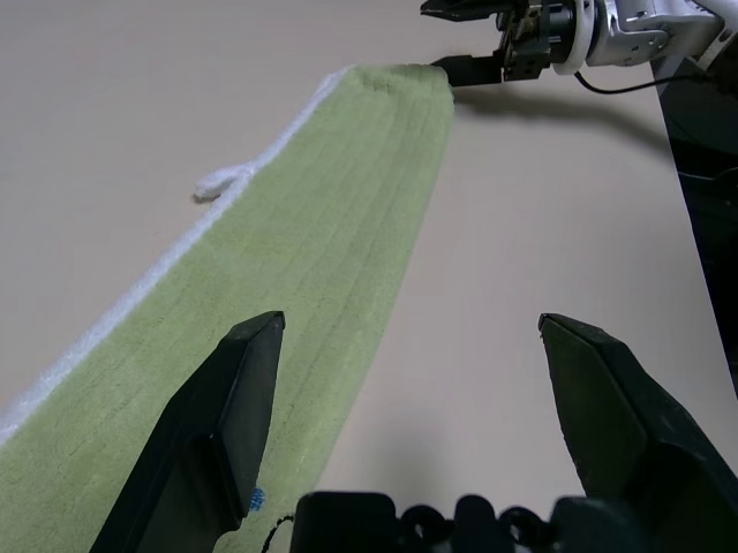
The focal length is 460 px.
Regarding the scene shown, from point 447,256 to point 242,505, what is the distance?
8.16 inches

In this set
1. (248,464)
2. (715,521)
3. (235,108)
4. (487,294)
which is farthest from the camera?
(235,108)

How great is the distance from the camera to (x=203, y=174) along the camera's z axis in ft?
0.963

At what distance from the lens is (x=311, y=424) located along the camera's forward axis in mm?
186

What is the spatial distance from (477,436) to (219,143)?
256 millimetres

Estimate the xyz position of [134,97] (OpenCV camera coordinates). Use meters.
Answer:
(-0.182, -0.143, 0.349)

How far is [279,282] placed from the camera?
0.760ft

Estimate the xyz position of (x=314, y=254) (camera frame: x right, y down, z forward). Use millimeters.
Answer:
(-30, -15, 250)

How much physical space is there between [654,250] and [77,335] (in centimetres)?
34.1

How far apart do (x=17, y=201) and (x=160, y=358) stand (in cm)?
15.0

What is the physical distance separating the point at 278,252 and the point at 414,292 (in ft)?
0.253

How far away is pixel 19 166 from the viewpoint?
27.6 centimetres

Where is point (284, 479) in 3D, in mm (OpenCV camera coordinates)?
(-32, 75, 170)

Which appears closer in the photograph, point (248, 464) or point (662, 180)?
point (248, 464)

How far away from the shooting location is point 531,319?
9.77 inches

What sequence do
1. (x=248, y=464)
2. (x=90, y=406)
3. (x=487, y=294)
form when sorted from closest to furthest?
(x=248, y=464) < (x=90, y=406) < (x=487, y=294)

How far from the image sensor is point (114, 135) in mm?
312

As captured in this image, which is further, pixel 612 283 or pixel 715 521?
pixel 612 283

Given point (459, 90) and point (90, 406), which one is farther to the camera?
point (459, 90)

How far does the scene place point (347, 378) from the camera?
204 mm

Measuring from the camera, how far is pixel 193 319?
0.209 metres

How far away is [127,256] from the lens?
0.782ft

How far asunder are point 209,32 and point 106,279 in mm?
339
